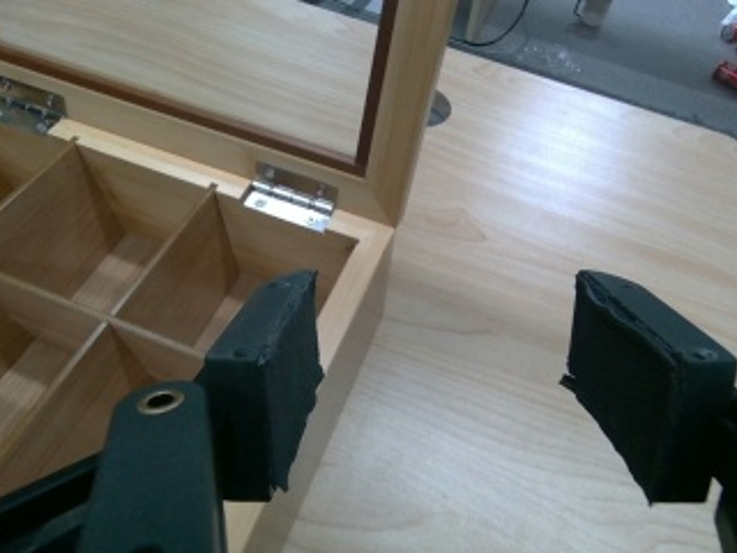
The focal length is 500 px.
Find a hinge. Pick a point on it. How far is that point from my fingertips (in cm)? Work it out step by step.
Where the fingertips would meet: pixel (443, 305), depth: about 11.2 cm
Hinge: pixel (24, 107), depth: about 23.1 cm
Forward = object depth - fingertip depth = 23.1 - 11.2 = 11.9 cm
Right of the fingertips: about -18.6 cm
Down from the fingertips: about -8.5 cm
Total distance = sqrt(forward^2 + right^2 + down^2) = sqrt(11.9^2 + (-18.6)^2 + (-8.5)^2) = 23.7 cm
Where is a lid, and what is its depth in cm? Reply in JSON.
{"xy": [245, 84], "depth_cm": 36.9}
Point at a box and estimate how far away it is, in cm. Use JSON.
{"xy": [97, 245], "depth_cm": 25.8}
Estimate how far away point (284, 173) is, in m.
0.21
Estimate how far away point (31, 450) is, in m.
0.16
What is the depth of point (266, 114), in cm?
35.3
